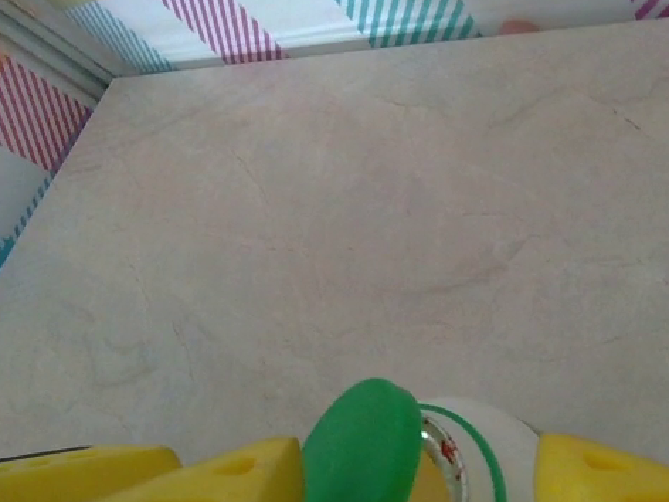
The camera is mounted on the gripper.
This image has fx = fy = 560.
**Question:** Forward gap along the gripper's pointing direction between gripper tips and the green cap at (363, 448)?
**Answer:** 0.5 cm along the approach axis.

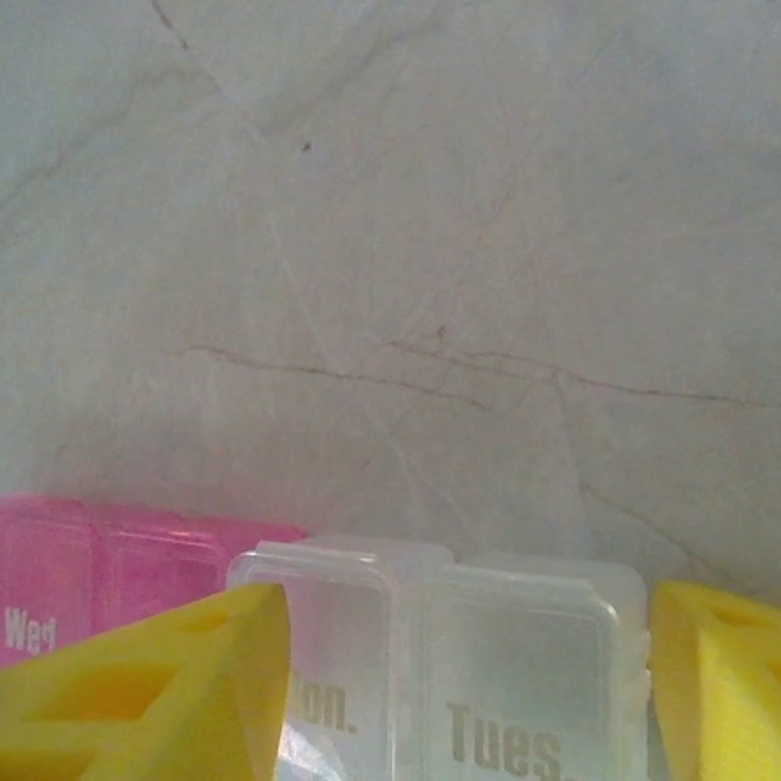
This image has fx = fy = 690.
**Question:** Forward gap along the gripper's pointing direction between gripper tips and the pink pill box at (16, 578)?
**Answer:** 2.3 cm along the approach axis.

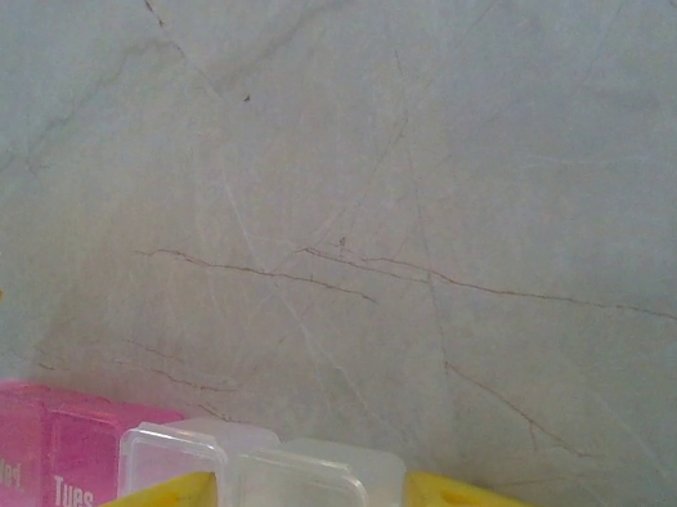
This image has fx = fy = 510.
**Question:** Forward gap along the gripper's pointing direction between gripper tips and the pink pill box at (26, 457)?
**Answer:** 3.0 cm along the approach axis.

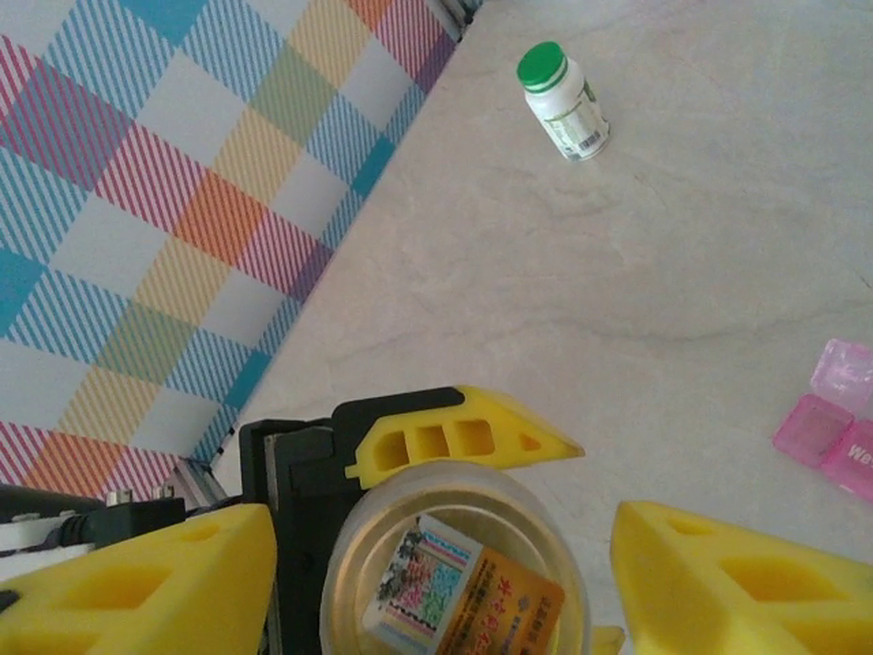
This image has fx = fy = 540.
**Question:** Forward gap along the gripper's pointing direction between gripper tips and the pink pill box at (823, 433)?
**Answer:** 18.2 cm along the approach axis.

